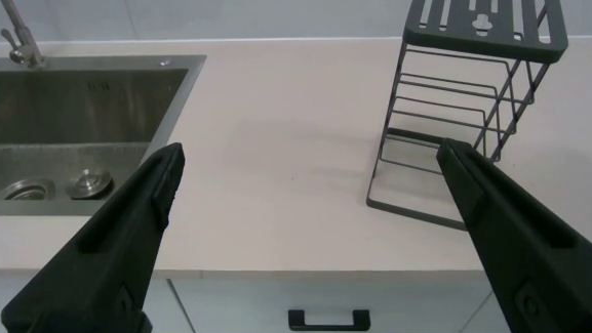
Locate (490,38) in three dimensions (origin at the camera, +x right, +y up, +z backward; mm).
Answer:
(144, 94, -254)

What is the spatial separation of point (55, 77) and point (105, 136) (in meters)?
0.138

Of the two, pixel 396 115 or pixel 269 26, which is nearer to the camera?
pixel 396 115

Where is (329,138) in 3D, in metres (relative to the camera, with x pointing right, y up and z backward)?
(0.048, 0.038, -0.476)

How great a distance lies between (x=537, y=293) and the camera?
8.0 cm

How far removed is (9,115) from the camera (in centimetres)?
68.0

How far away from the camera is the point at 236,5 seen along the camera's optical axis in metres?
0.709

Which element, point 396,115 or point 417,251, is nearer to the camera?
point 417,251

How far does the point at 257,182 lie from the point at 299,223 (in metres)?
0.081

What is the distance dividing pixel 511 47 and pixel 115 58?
2.202ft

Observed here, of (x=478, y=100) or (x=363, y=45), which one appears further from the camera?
(x=363, y=45)

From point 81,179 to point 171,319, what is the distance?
1.164ft

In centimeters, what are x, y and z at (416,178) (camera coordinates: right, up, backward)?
(14.7, -1.5, -41.5)

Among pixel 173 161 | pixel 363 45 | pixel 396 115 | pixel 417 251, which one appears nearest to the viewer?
pixel 173 161

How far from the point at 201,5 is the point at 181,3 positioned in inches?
1.63

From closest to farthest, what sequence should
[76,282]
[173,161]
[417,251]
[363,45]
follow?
[76,282], [173,161], [417,251], [363,45]

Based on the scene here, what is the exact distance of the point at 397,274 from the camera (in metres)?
0.329

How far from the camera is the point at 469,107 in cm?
54.5

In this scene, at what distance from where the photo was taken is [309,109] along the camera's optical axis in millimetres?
532

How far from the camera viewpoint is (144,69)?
24.99 inches

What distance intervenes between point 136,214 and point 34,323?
34 millimetres

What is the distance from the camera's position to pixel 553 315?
7.5 centimetres

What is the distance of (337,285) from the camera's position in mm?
368
